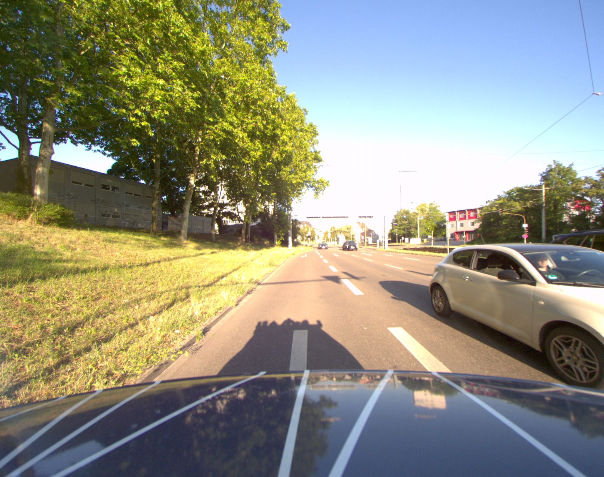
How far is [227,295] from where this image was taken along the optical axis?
722 centimetres

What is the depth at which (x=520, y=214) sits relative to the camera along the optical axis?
158ft

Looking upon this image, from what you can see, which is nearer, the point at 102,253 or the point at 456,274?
the point at 456,274

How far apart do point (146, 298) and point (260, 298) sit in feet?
10.1

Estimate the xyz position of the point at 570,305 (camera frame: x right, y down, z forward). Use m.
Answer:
(2.82, 0.70, 2.52)

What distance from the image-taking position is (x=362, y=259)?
834 inches

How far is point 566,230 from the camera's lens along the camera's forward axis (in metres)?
38.9

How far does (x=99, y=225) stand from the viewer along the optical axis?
25.7 meters

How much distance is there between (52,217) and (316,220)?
1339 inches

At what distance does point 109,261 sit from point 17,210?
178 inches

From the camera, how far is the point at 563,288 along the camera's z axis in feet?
12.2

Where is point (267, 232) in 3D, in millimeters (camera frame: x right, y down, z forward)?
(-8116, -1410, 59415)

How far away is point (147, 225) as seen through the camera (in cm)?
3075

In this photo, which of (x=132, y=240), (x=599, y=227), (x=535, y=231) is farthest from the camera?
(x=535, y=231)

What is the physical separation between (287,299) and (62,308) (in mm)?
5033

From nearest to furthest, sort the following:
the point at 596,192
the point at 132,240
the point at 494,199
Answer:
the point at 132,240 < the point at 596,192 < the point at 494,199

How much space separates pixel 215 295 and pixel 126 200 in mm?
27309

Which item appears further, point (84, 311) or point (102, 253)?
point (102, 253)

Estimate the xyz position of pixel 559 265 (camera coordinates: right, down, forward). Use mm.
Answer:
(3397, 356, 3176)

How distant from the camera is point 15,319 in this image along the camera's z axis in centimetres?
432

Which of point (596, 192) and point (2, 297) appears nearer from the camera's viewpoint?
point (2, 297)

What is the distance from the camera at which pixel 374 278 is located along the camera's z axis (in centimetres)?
1086

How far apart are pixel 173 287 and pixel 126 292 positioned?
150 cm
